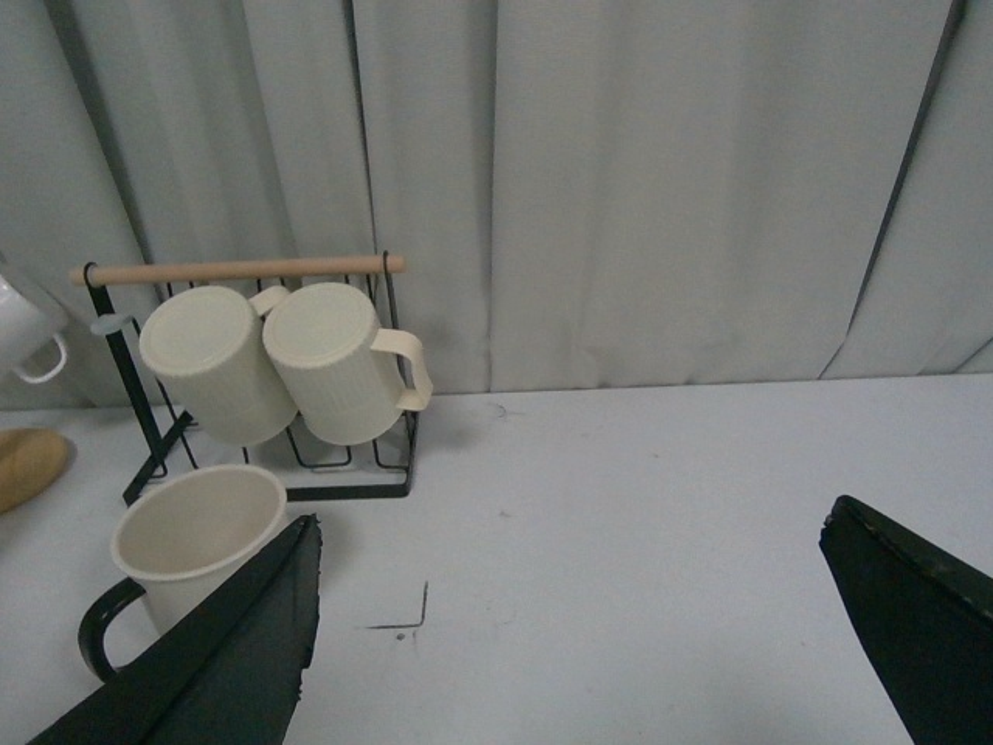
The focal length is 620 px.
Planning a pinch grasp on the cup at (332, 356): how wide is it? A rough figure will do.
3 inches
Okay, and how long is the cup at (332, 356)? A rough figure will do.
5 inches
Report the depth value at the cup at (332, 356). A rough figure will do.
16 inches
